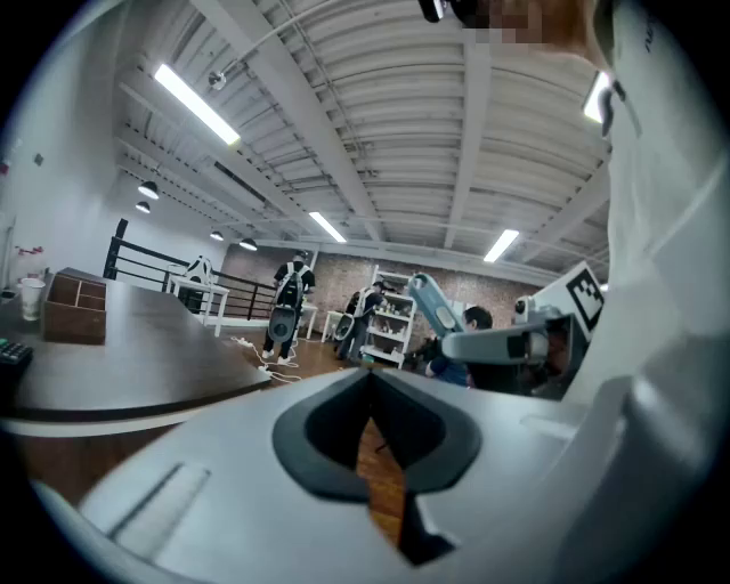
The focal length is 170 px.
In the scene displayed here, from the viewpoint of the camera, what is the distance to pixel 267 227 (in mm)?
4710

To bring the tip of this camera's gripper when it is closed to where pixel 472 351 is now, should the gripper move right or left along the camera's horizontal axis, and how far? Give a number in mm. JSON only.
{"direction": "right", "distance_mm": 86}

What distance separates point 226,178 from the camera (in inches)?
95.46

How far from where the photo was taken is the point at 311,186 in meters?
3.004

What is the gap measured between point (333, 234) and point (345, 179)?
1.471 meters

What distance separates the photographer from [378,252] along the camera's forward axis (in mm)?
4630

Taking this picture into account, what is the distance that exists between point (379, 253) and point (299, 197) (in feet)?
7.989

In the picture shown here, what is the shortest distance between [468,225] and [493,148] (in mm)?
1790

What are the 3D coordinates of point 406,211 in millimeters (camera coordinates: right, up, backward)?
(788, 1497, -3191)

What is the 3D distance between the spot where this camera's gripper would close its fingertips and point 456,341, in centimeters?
8.0

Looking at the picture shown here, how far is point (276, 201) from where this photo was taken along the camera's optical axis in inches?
128.44

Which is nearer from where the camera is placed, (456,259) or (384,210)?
(384,210)

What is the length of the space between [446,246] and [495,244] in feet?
4.447

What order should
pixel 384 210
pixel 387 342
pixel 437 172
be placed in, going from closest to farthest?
pixel 437 172
pixel 384 210
pixel 387 342

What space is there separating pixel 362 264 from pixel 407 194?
2.414 meters

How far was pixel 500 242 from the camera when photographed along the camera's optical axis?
222.0cm

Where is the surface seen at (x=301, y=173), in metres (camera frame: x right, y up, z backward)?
(-1.170, 2.045, -2.665)

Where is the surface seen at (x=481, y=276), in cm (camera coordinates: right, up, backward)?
(284.6, 26.3, -378.9)

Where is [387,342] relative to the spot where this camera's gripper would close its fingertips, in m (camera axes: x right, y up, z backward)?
(0.465, -1.229, -3.726)

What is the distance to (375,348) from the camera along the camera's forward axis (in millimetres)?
3851

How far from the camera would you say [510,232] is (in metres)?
1.909

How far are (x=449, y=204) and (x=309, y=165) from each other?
2.465 m

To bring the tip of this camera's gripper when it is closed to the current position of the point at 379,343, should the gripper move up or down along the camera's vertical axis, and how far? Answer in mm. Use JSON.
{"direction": "down", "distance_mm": 1269}

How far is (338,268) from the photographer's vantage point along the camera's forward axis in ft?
16.070

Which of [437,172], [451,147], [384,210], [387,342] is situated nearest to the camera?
[451,147]

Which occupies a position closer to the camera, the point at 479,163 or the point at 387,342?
the point at 479,163

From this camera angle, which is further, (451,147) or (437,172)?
(437,172)
